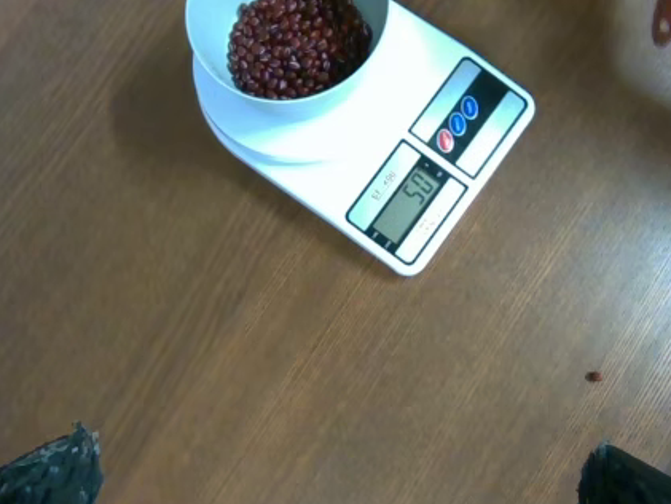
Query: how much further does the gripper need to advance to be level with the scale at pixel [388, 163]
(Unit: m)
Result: 0.277
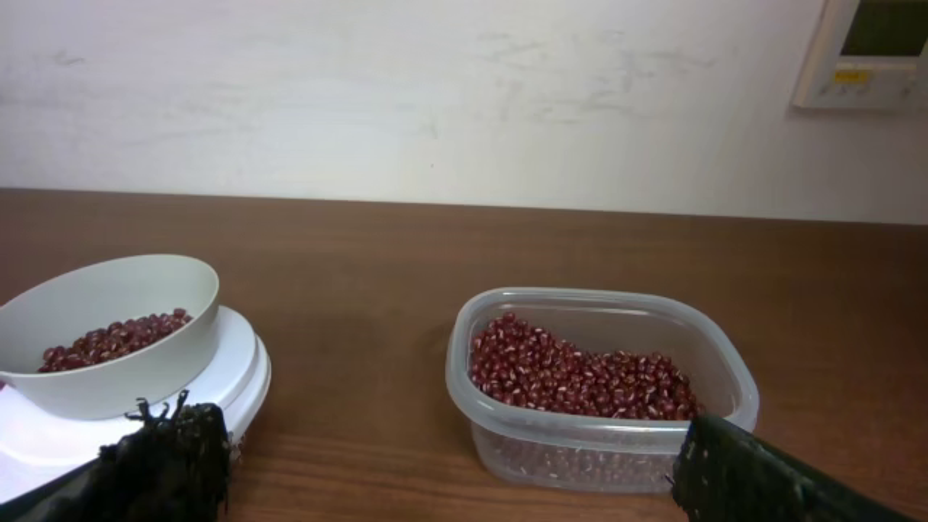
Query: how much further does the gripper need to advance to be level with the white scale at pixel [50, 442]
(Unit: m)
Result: 0.114
